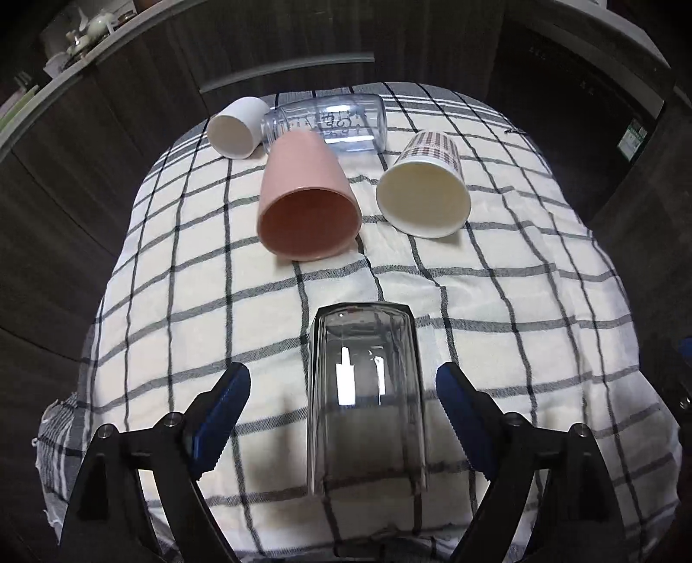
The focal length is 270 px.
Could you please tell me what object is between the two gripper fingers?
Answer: It is a clear, transparent glass lying on the cloth.
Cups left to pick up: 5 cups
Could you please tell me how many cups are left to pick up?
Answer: There are 5 cups left to pick up.
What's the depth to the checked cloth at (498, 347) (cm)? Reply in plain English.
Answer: It's roughly 17.3 cm from the lens.
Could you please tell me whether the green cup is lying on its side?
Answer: There is no green cup in view, but a pink cup is lying on its side.
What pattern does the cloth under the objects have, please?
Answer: Dark grid lines on white
